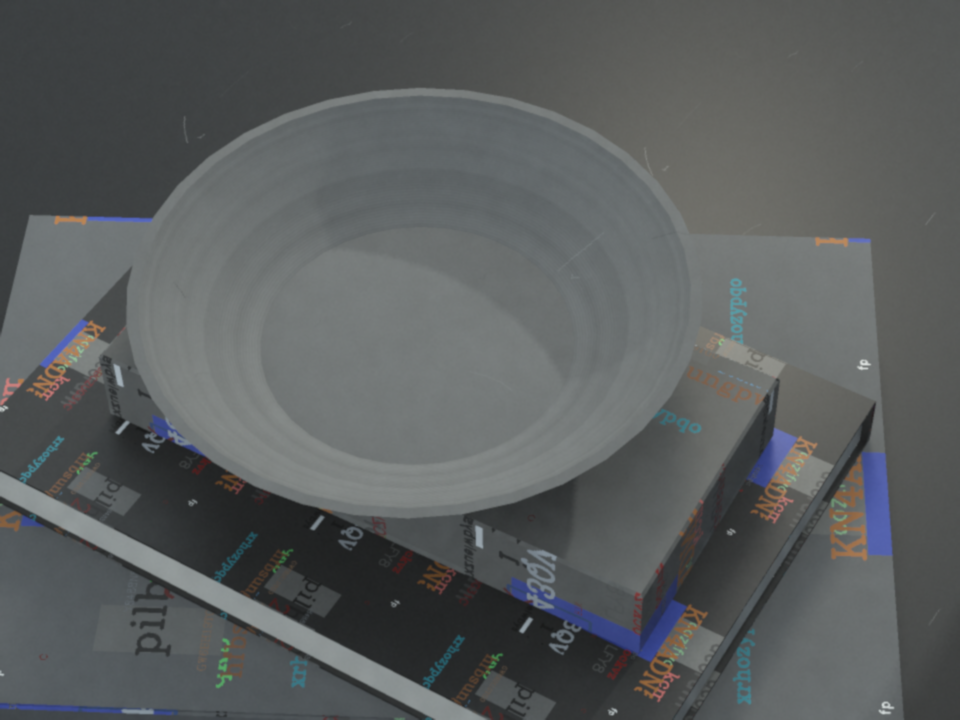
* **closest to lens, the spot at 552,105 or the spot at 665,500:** the spot at 665,500
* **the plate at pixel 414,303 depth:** 633 mm
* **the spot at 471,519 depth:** 592 mm
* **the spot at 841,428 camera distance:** 641 mm
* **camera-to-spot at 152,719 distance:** 610 mm
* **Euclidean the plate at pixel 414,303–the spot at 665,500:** 89 mm
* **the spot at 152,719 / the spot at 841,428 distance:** 196 mm
